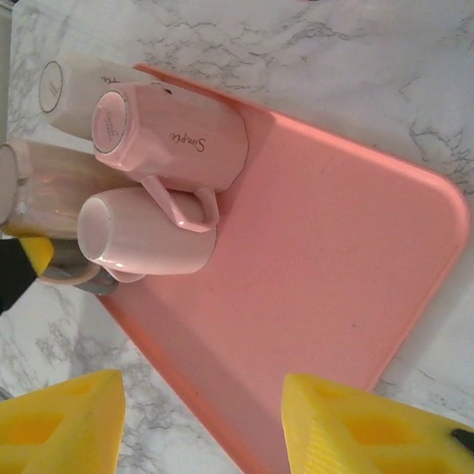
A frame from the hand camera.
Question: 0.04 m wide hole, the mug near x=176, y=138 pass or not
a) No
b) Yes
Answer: a

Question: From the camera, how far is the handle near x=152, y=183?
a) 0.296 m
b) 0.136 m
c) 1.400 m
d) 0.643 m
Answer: a

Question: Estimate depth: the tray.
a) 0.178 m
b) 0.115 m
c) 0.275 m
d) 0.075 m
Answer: c

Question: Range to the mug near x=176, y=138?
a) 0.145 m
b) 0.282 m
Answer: b

